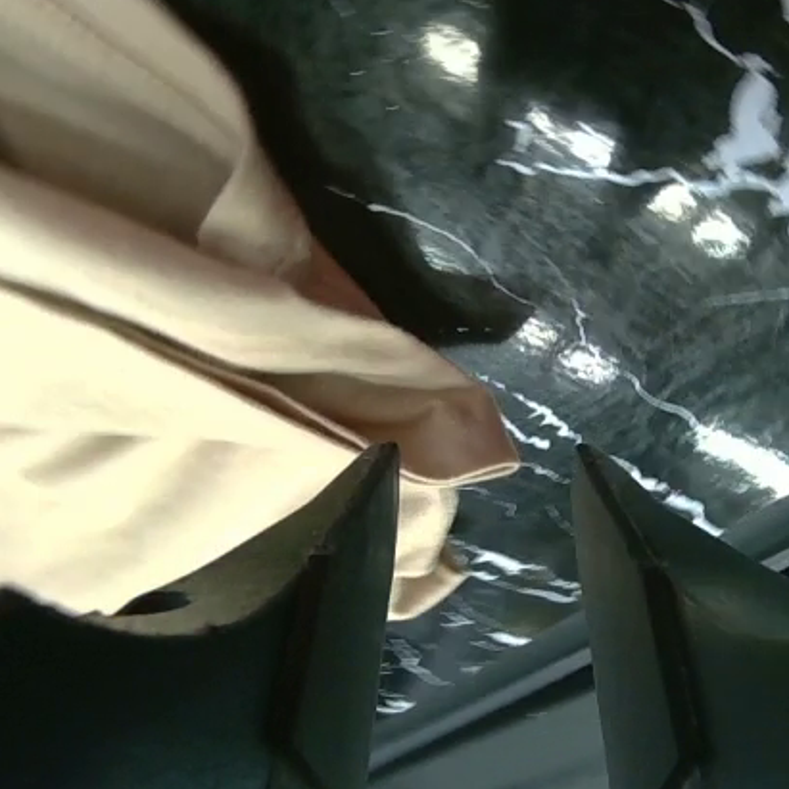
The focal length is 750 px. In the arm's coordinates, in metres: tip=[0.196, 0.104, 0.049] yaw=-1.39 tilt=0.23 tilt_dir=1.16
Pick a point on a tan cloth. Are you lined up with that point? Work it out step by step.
Tan cloth: at (129, 367)
Going straight down, the gripper lands at: (519, 327)
Gap right in the picture ≈ -0.085 m
Gap up in the picture ≈ 0.000 m
Picture right, in the arm's axes = (cos(yaw), sin(yaw)) = (cos(-1.39), sin(-1.39)) = (0.180, -0.984)
Picture up, in the arm's axes = (-sin(yaw), cos(yaw)) = (0.984, 0.180)
Move = gap right × picture right + gap up × picture up = -0.085 × (0.180, -0.984) + 0.000 × (0.984, 0.180) = (-0.015, 0.084) m
Target = tip + move = (0.196, 0.104) + (-0.015, 0.084) = (0.181, 0.188) m
Length of the move = √((-0.015)² + 0.084²) = 0.085 m
Lined up (within 0.02 m)? 0.085 ≥ 0.02, so no
